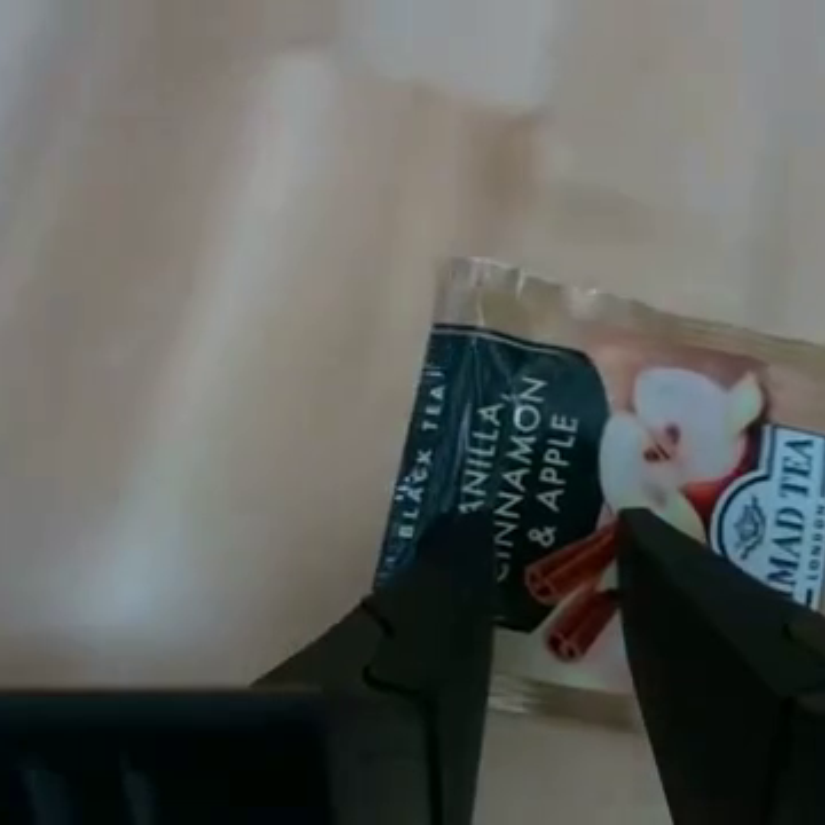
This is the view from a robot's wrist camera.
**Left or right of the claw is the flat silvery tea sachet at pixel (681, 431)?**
Right.

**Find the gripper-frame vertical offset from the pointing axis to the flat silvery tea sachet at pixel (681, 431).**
1.9 centimeters up.

